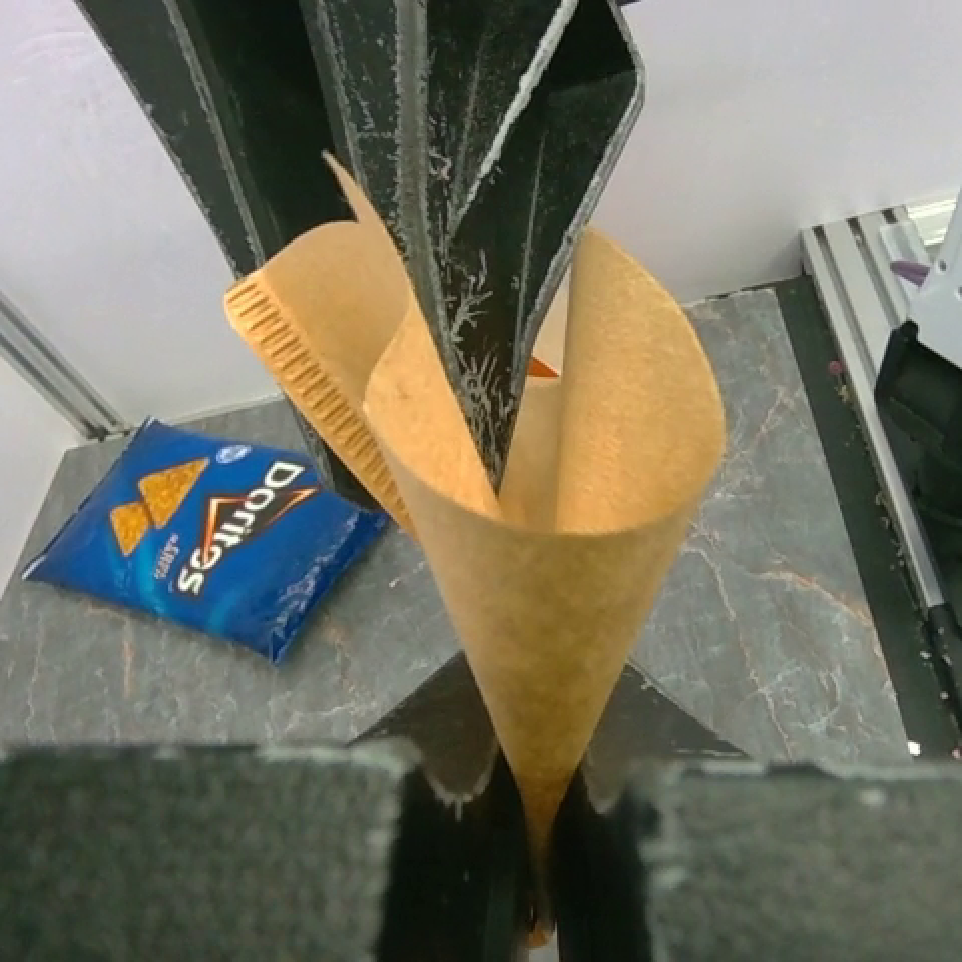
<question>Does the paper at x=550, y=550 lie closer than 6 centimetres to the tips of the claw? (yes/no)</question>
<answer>No.</answer>
